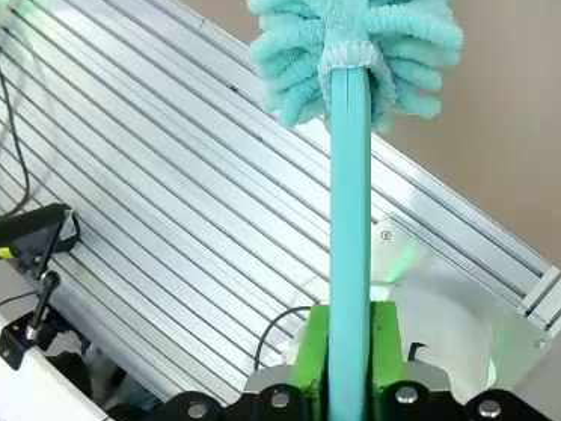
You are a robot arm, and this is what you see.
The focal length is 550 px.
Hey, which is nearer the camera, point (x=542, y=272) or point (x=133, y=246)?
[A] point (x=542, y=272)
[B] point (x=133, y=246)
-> [A]
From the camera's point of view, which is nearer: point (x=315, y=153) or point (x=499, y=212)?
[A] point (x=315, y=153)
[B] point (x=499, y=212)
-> [B]
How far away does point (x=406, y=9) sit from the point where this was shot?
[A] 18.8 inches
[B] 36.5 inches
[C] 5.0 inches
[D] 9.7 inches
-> [C]
